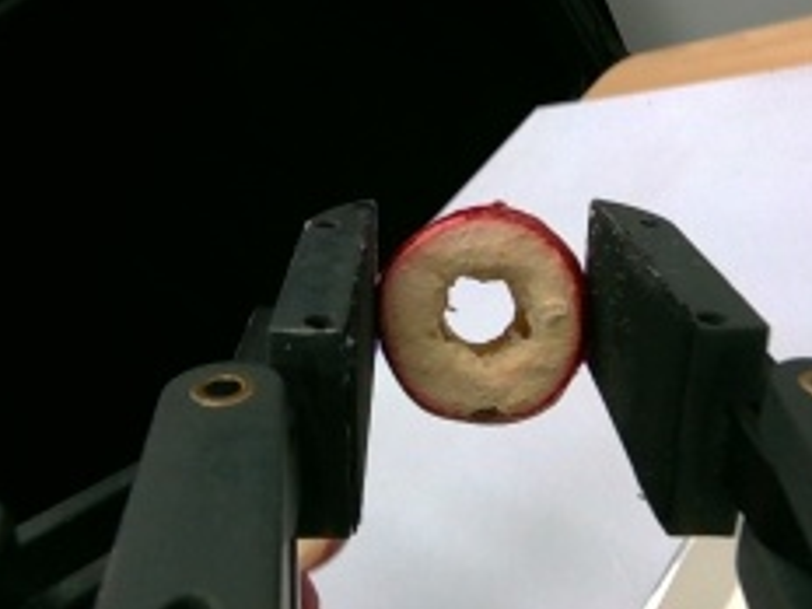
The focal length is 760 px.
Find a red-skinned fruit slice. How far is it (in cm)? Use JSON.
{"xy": [488, 383], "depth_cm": 8.3}
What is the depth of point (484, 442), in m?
0.328
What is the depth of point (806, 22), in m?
0.477
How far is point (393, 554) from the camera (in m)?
0.307
